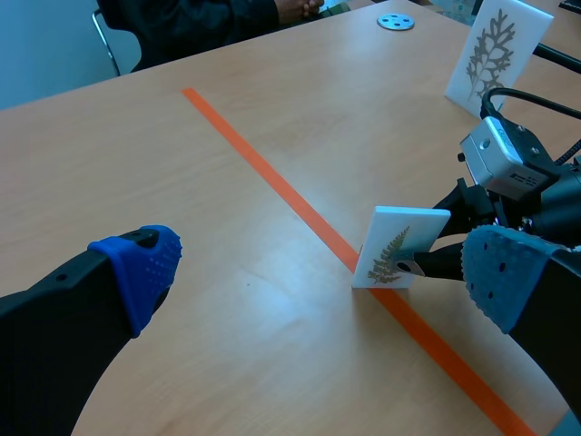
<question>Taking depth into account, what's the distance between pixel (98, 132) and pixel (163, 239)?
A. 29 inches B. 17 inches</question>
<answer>B</answer>
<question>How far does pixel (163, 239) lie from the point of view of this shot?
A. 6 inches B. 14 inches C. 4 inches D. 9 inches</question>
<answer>C</answer>
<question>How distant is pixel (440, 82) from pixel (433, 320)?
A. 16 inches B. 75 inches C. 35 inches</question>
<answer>A</answer>
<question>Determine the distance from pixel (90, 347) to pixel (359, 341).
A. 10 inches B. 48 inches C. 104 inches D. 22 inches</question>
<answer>A</answer>
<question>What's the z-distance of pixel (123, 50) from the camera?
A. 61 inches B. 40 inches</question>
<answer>B</answer>
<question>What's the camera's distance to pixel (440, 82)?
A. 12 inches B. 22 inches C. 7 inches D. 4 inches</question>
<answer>B</answer>
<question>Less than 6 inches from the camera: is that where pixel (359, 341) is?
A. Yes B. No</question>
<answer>B</answer>
